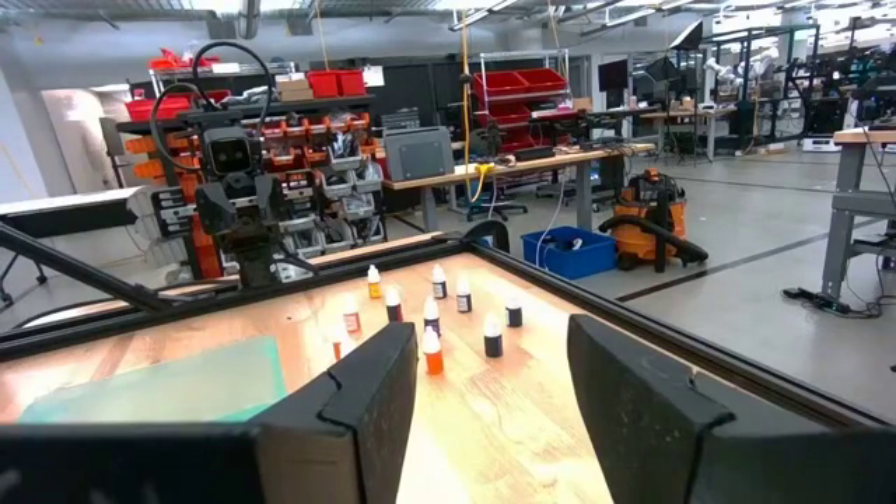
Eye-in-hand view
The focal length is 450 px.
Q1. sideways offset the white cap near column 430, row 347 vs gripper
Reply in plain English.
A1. From here, 1.2 inches to the left.

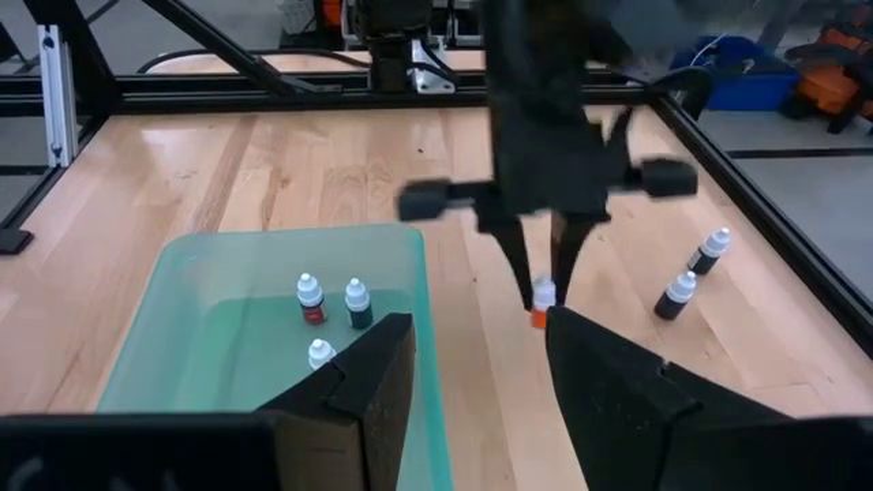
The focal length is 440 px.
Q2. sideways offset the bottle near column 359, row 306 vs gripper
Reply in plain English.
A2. From here, 2.8 inches to the left.

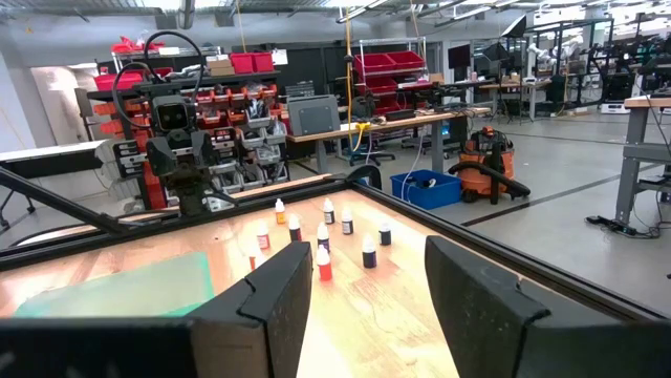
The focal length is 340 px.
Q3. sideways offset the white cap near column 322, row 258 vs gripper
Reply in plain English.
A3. From here, 1.2 inches to the left.

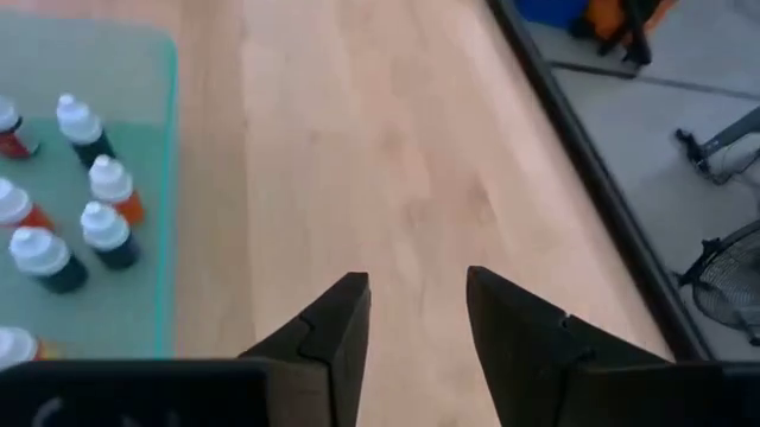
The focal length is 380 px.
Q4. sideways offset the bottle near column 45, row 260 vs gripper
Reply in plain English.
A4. From here, 6.5 inches to the left.

